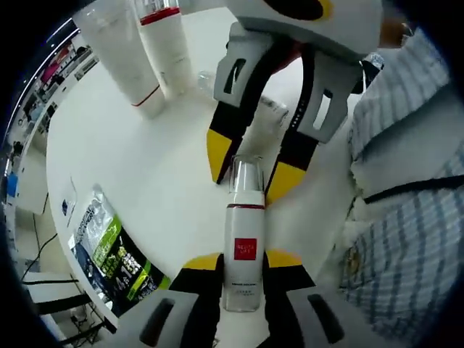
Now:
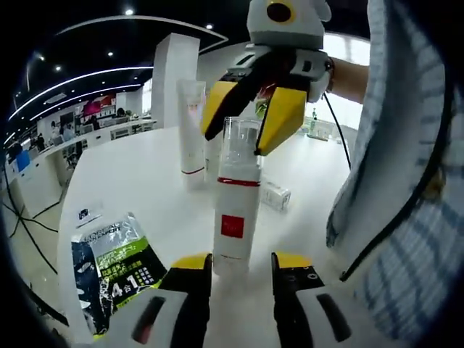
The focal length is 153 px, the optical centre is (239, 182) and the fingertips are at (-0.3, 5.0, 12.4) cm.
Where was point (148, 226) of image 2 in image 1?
[115, 197]
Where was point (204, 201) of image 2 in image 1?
[167, 130]
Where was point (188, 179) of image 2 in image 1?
[143, 108]
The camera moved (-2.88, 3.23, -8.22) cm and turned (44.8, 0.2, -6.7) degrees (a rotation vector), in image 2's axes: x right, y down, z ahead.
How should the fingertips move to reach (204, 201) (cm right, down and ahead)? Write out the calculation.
Same point in image 1: (167, 130)
Lens distortion: too large to triangulate
Depth by eye: about 23.1 cm
Right of the camera = (x - centre x) * depth / focal length = (204 - 239) * 23.1 / 153 = -5.3 cm
Down from the camera = (y - centre y) * depth / focal length = (201 - 182) * 23.1 / 153 = 2.9 cm
From the fingertips = (right, down, depth) - fingertips = (-5.3, 2.9, 23.1) - (-0.3, 5.0, 12.4) = (-5.0, -2.1, 10.7) cm
Between the fingers? no
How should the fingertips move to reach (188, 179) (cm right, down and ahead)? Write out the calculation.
Same point in image 1: (143, 108)
Lens distortion: too large to triangulate
Depth by eye: about 25.2 cm
Right of the camera: about -8.6 cm
Down from the camera: about -0.6 cm
From the fingertips = (right, down, depth) - fingertips = (-8.6, -0.6, 25.2) - (-0.3, 5.0, 12.4) = (-8.3, -5.6, 12.8) cm
Between the fingers? no
